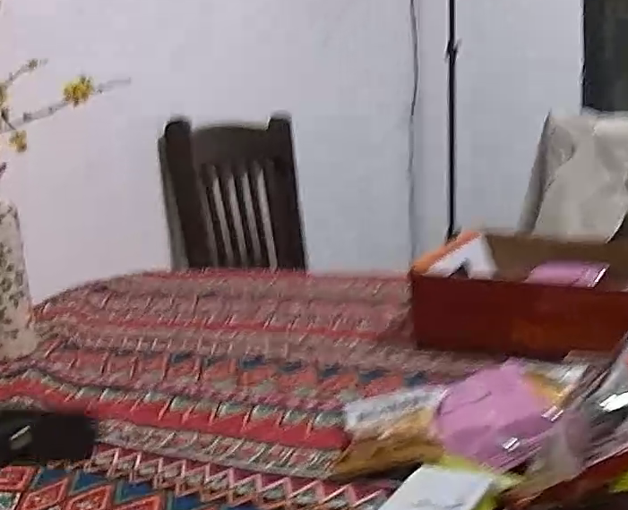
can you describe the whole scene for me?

it's an indoor room with a table under a bright zigzag-patterned cloth, with a reddish open box and some shiny packets on the right. a floral vase with yellow blossoms on a branch stands at the left edge. behind the table there's a dark slatted chair, a pale wall and something draped in light fabric.

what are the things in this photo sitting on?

they're on a table covered with a colorful patterned cloth.

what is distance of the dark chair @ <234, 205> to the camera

The depth is 121.4 cm.

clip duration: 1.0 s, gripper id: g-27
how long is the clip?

1.0 s

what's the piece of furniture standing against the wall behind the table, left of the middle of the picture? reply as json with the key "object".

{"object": "wooden chair"}

